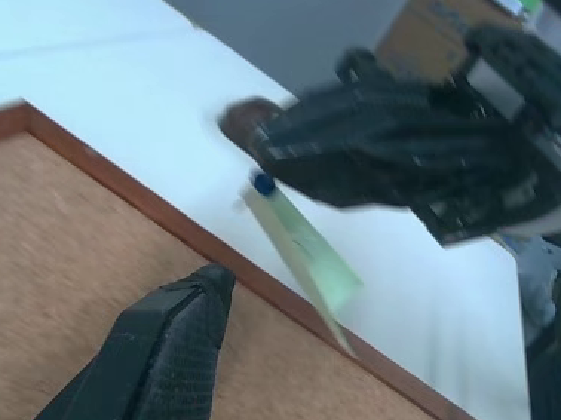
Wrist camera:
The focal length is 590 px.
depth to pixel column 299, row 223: 15 centimetres
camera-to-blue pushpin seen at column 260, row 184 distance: 14 centimetres
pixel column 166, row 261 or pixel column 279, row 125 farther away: Pixel column 166, row 261
